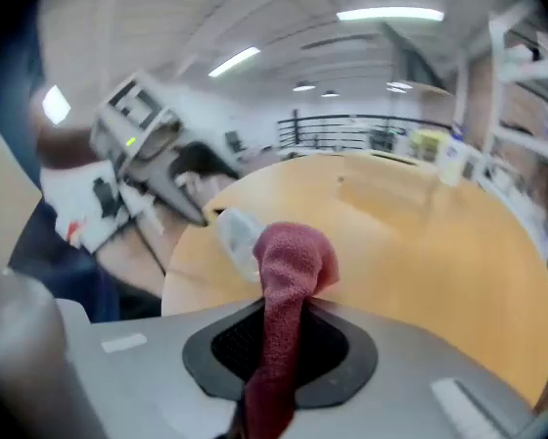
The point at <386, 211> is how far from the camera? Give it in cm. 24.5 cm
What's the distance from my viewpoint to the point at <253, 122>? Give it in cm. 409.8 cm
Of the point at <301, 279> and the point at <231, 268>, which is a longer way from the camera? the point at <231, 268>
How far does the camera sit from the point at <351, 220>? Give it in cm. 24.7 cm
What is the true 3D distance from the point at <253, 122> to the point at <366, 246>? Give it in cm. 498.8 cm
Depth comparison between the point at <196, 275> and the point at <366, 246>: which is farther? the point at <196, 275>
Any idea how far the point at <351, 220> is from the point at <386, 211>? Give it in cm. 8.1 cm
